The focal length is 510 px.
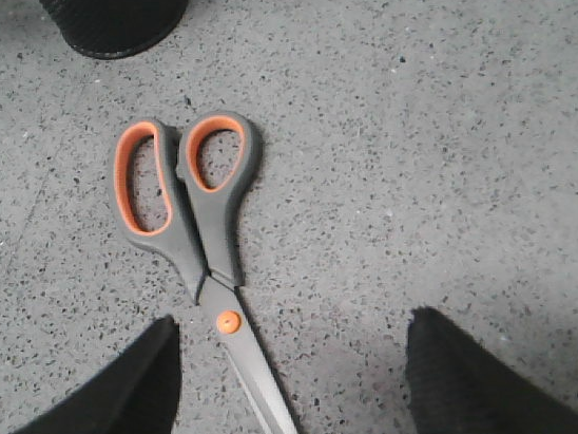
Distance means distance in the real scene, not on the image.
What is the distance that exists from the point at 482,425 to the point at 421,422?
0.034 metres

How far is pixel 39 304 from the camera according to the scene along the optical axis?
0.252 meters

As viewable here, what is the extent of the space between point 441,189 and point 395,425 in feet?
0.344

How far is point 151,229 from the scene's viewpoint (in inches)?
10.21

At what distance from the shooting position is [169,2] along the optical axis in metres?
0.312

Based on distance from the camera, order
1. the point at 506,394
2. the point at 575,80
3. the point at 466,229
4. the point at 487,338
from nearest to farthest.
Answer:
the point at 506,394 < the point at 487,338 < the point at 466,229 < the point at 575,80

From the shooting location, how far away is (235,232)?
0.819 feet

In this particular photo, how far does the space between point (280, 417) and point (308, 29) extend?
0.688ft

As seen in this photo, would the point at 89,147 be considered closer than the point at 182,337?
No

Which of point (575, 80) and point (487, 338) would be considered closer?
point (487, 338)

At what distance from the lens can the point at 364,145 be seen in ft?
0.846

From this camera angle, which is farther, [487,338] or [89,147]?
[89,147]

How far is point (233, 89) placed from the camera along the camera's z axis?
0.949 feet

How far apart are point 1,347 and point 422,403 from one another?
0.703 ft

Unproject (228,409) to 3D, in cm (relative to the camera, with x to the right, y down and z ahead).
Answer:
(-2.5, 7.9, 21.5)

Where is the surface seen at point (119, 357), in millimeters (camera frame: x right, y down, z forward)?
(-31, 25, 95)

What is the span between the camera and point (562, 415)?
73 millimetres

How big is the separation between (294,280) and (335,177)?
55mm

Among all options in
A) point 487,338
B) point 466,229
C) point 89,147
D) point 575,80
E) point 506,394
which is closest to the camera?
point 506,394

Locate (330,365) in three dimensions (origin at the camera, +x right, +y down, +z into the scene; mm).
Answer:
(17, 62, 215)

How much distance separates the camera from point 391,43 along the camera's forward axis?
0.283 m

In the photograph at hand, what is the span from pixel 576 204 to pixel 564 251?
0.024 metres

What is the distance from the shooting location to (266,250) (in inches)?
9.57
